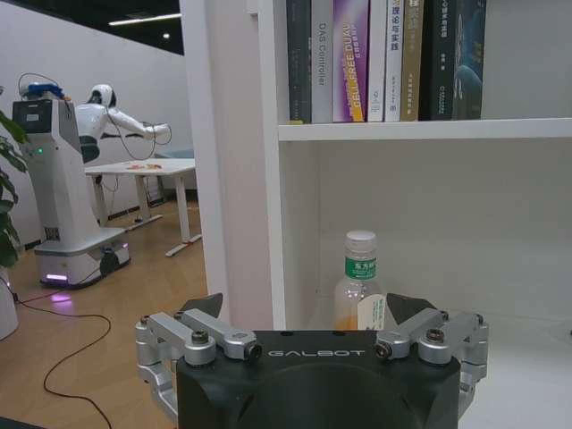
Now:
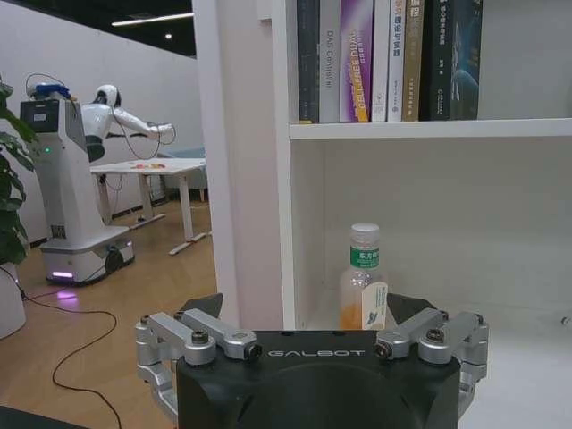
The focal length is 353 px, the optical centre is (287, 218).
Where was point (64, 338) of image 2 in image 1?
[57, 342]
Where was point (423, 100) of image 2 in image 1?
[423, 98]
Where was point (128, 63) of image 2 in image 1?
[124, 63]
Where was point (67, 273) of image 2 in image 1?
[61, 276]
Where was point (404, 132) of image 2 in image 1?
[401, 133]
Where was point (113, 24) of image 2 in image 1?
[110, 24]
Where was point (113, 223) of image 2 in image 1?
[108, 225]
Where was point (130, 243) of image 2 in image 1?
[125, 245]
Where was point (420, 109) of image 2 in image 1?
[420, 108]
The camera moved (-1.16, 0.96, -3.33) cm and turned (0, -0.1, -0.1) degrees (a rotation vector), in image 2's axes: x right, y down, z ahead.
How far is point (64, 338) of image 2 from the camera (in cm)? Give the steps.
Match in image 1: (57, 342)
Lens distortion: small
Without the rotation = (57, 342) rotated by (0, 0.1, 0.1) degrees = (58, 341)
Parallax in x = 58 − 64 = -6 px, too small to triangulate
Depth ≈ 176.4 cm
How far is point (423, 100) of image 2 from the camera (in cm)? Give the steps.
Match in image 1: (423, 98)
Lens distortion: small
Without the rotation = (423, 98) rotated by (0, 0.1, 0.1) degrees = (424, 98)
Parallax in y = 98 − 100 = -2 px, too small to triangulate
Depth ≈ 42.8 cm
